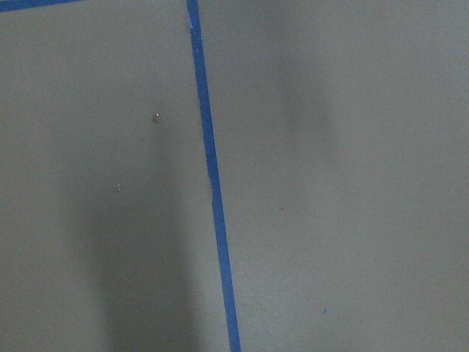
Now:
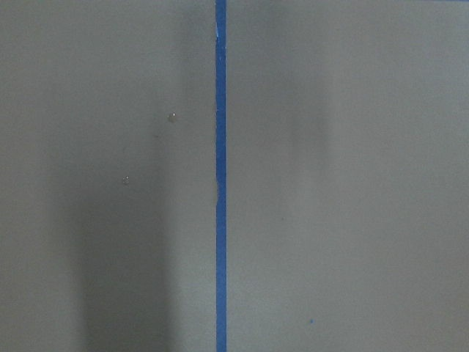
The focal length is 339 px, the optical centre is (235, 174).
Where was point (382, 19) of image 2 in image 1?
out of view
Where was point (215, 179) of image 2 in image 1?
[208, 175]
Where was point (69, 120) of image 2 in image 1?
[55, 134]
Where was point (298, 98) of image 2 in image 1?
[284, 81]
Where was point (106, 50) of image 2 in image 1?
[81, 58]
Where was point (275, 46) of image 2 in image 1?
[252, 29]
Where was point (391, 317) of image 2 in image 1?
[410, 298]
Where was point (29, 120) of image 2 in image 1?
[16, 139]
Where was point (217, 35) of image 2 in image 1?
[191, 27]
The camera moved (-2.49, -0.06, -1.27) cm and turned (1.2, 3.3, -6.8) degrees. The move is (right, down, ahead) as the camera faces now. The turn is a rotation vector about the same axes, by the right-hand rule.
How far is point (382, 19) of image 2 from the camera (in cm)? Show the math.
In image 1: out of view, so can't triangulate
Depth: about 32.9 cm
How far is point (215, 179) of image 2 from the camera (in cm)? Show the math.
In image 1: (208, 175)
Lens distortion: small
Corrected for the turn = (208, 175) rotated by (-1.2, -3.3, 6.8) degrees = (188, 178)
Disparity in x = 188 - 215 = -27 px
Pixels from centre = 188 - 235 = -47 px
Depth = (focal length * move right - pixels from centre * move ahead) / disparity = (339 * (-2.49) - (-47) * (-1.27)) / (-27) = (-844.11 - 59.69) / (-27) = -903.8 / (-27) = 33.5 cm
